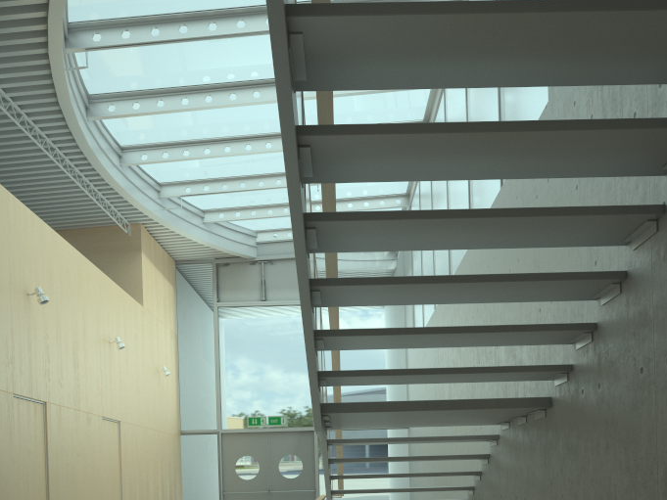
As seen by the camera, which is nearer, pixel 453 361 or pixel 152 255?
pixel 453 361

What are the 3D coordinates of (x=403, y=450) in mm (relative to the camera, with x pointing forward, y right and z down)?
(16774, 1430, 4037)

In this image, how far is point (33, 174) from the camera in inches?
486

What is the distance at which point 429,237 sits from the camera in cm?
388

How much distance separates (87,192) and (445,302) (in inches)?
360

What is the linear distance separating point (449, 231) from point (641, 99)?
1064 millimetres

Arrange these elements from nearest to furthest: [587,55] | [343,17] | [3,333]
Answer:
[343,17] < [587,55] < [3,333]

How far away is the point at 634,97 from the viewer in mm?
4102

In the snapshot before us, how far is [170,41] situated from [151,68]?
1.14 metres

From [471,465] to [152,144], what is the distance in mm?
6979

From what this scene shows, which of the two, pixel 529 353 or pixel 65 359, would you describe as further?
pixel 65 359

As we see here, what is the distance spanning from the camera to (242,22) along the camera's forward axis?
991 centimetres

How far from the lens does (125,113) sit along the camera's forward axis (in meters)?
11.3

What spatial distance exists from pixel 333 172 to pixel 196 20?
6.63 m

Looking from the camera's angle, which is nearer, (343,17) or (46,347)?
(343,17)

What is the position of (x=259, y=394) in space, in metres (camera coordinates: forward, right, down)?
(17.12, -1.55, 2.92)

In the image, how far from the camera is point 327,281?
406cm

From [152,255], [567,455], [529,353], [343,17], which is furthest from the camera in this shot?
[152,255]

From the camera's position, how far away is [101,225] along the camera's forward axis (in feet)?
48.8

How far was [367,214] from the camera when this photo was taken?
363cm

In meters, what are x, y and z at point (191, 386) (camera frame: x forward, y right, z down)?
(17.18, -2.94, 2.75)

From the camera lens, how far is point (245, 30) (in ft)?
31.7

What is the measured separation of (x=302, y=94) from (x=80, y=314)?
7.31m
